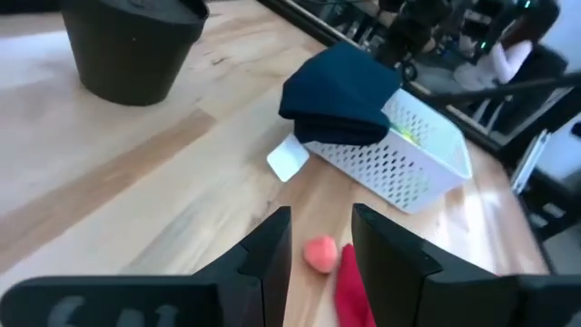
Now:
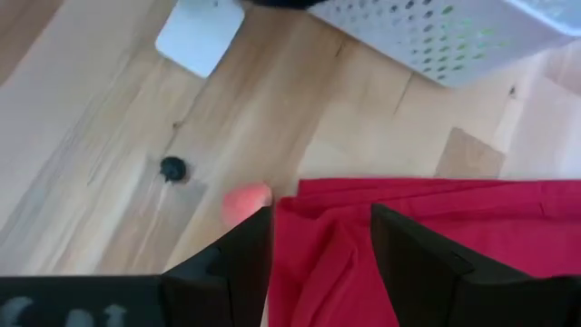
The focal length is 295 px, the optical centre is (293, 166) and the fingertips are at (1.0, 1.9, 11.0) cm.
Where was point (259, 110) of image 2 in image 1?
[314, 204]
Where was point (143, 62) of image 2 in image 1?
[251, 166]
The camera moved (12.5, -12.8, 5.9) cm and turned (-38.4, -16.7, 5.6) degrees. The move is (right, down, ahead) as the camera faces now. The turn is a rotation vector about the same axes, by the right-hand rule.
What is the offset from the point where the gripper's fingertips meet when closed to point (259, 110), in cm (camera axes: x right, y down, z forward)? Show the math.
Match in image 1: (314, 204)
Lens distortion: small
Without the rotation = (314, 204) rotated by (38.4, 16.7, -5.6) degrees = (413, -27)
Parallax in x = 413 − 259 = 154 px
Pixels from centre = 413 − 293 = 120 px
Depth = (focal length × move right − pixels from centre × move ahead) / parallax = (295 × 12.5 − 120 × 5.9) / 154 = (3687.5 − 708) / 154 = 2979.5 / 154 = 19.3 cm
Right of the camera = (x − centre x) × depth / focal length = (259 − 293) × 19.3 / 295 = -2.2 cm
Down from the camera = (y − centre y) × depth / focal length = (110 − 166) × 19.3 / 295 = -3.7 cm
From the fingertips = (right, down, depth) − fingertips = (-2.2, -3.7, 19.3) − (1.0, 1.9, 11.0) = (-3.2, -5.6, 8.3) cm
Between the fingers? no
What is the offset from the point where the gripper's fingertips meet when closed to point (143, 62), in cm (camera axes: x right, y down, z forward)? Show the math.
Match in image 1: (251, 166)
Lens distortion: small
Without the rotation = (251, 166) rotated by (38.4, 16.7, -5.6) degrees = (330, -68)
Parallax in x = 330 − 143 = 187 px
Pixels from centre = 330 − 293 = 37 px
Depth = (focal length × move right − pixels from centre × move ahead) / parallax = (295 × 12.5 − 37 × 5.9) / 187 = (3687.5 − 218.3) / 187 = 3469.2 / 187 = 18.6 cm
Right of the camera = (x − centre x) × depth / focal length = (143 − 293) × 18.6 / 295 = -9.5 cm
Down from the camera = (y − centre y) × depth / focal length = (62 − 166) × 18.6 / 295 = -6.6 cm
From the fingertips = (right, down, depth) − fingertips = (-9.5, -6.6, 18.6) − (1.0, 1.9, 11.0) = (-10.5, -8.5, 7.6) cm
Between the fingers? no
